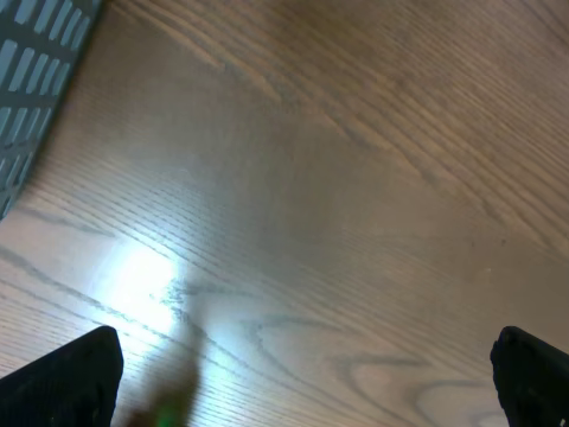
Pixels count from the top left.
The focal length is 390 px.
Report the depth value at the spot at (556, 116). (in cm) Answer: 40.2 centimeters
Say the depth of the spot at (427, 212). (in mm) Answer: 403 millimeters
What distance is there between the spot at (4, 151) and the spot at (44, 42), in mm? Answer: 77 millimeters
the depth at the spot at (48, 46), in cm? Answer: 24.7 centimeters
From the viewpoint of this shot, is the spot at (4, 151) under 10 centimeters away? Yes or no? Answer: No
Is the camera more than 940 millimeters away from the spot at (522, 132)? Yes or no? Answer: No
